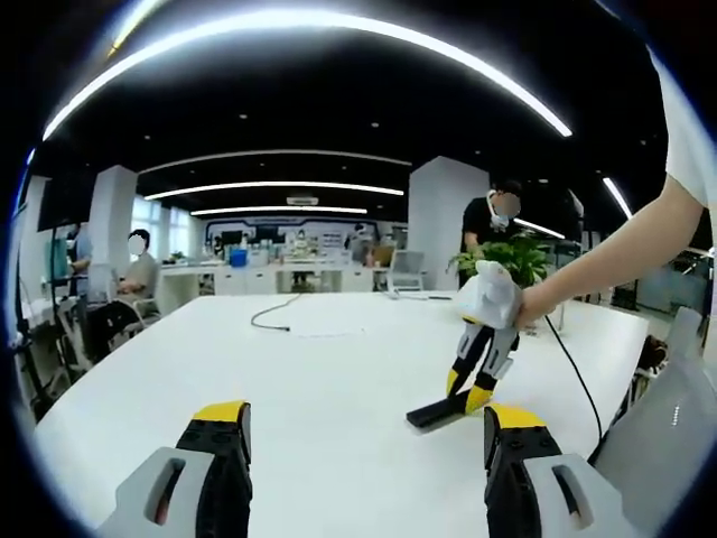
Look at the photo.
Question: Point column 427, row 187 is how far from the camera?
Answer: 327.8 cm

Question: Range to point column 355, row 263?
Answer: 305.0 cm

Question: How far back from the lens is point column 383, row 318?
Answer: 78.1 cm

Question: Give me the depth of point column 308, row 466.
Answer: 19.4 cm

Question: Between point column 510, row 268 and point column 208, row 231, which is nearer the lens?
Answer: point column 510, row 268

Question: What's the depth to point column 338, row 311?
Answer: 85.1 cm

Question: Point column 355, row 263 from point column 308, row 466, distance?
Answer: 290.6 cm

